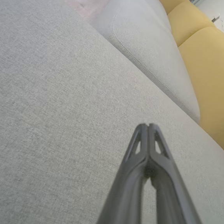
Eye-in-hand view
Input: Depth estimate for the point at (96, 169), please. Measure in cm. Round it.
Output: 21 cm, roughly.
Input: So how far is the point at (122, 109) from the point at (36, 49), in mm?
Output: I get 141 mm.
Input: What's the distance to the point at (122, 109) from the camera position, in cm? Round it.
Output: The depth is 30 cm.
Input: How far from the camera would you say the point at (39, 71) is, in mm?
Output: It's roughly 238 mm from the lens.
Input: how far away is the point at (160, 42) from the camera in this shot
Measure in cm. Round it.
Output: 86 cm.
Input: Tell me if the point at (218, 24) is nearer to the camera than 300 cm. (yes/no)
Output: Yes
